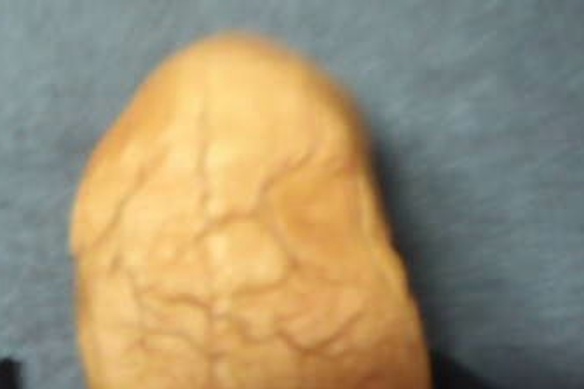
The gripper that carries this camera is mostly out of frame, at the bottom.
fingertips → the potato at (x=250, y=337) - 2 cm
